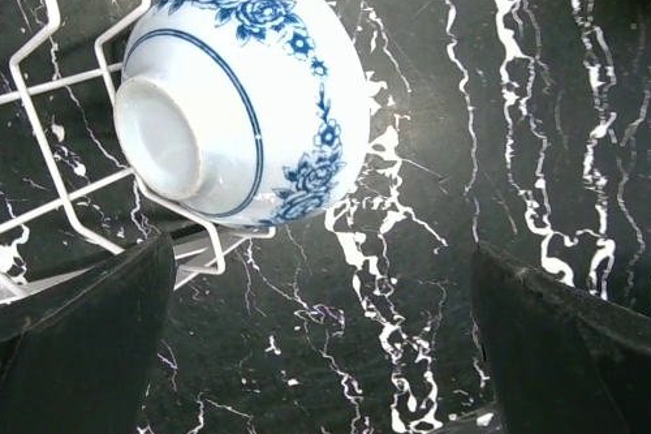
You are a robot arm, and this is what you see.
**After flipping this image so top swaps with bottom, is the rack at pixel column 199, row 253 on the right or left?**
Left

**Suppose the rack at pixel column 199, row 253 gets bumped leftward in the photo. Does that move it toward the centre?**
No

